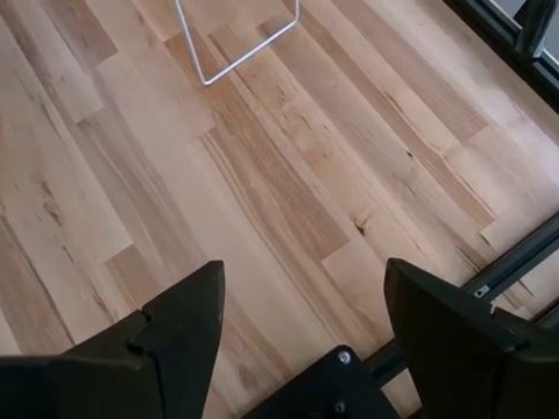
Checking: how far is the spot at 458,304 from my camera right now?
Approximately 3.0 inches.
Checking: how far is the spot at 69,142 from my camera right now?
Approximately 14.9 inches.
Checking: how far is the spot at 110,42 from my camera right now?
Approximately 16.1 inches.
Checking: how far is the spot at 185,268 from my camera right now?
Approximately 13.5 inches.
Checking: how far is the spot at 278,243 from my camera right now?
Approximately 13.6 inches.
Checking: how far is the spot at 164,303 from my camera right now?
Approximately 3.0 inches.
